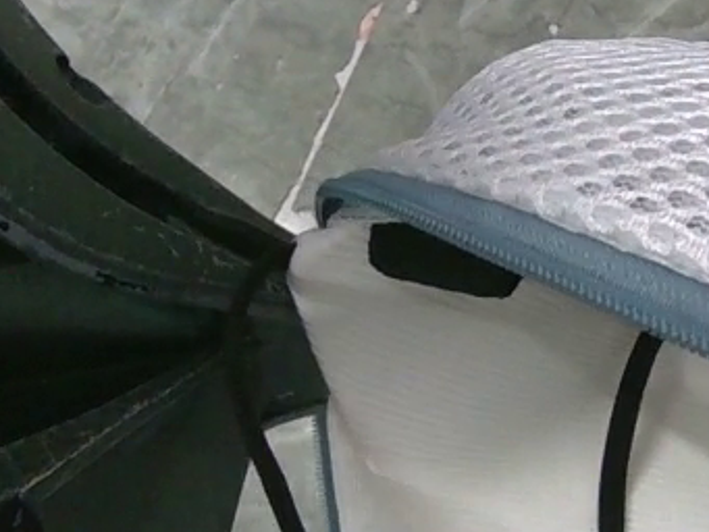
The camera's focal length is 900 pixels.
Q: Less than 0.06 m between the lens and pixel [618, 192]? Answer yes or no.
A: no
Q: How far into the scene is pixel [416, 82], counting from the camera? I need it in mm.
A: Pixel [416, 82] has a depth from the camera of 219 mm.
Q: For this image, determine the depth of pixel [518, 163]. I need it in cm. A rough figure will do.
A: The range from the camera to pixel [518, 163] is 11 cm.
